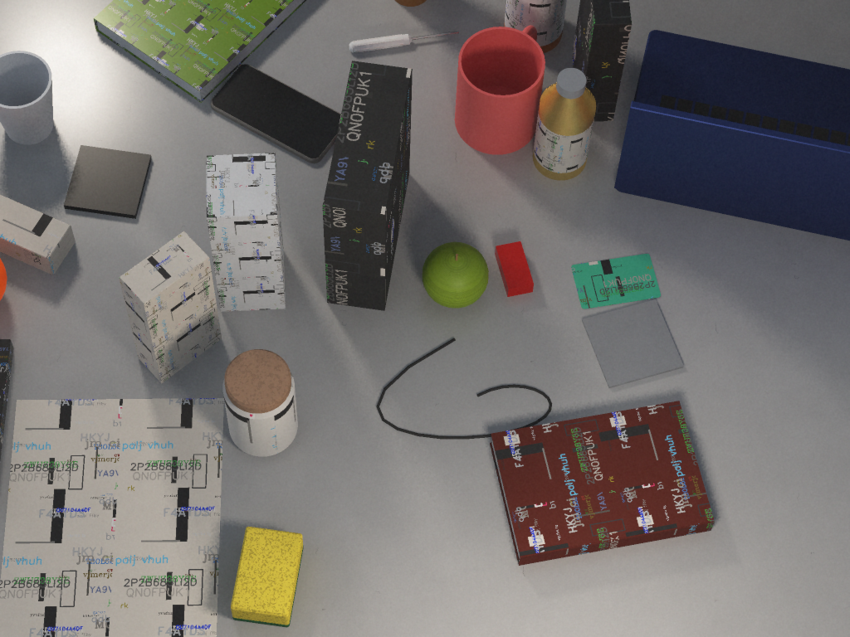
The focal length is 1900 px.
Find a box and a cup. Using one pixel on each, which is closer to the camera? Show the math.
Box: at (246, 230), depth ≈ 184.1 cm
Cup: at (26, 97), depth ≈ 208.3 cm
Compare the depths: 184.1 < 208.3
Answer: box
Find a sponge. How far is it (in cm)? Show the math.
Location: (267, 576)
Edge pixels: (258, 623), (275, 530)
Apparent size = sqrt((275 - 258)^2 + (623 - 530)^2) = 95 px
Real size ≈ 9.0 cm
Distance = focal length * real size / apparent size = 1900 * 9.0 / 95 = 180.0 cm
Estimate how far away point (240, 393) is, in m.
1.812
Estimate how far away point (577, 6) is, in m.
2.181
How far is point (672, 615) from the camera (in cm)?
183.6
